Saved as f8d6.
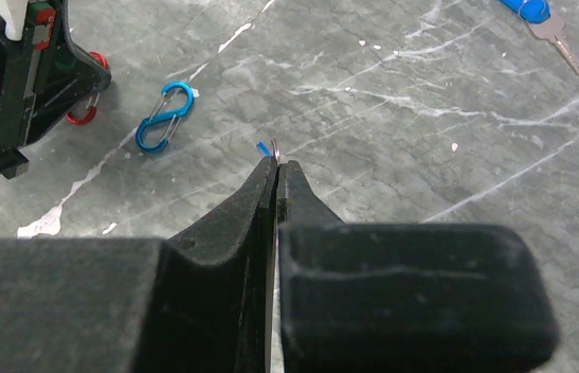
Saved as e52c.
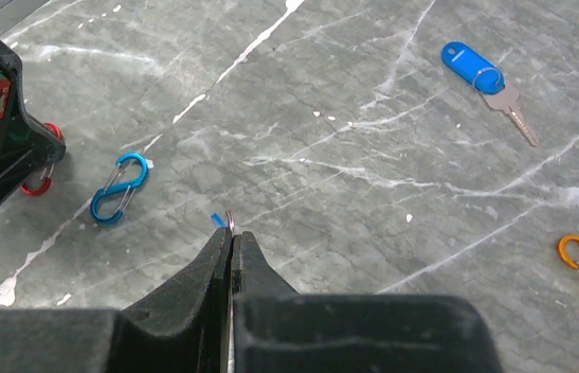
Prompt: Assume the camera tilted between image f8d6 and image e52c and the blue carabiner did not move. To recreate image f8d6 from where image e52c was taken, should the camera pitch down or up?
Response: Down.

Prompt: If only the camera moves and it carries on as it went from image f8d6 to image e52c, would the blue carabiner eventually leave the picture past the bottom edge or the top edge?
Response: The bottom edge.

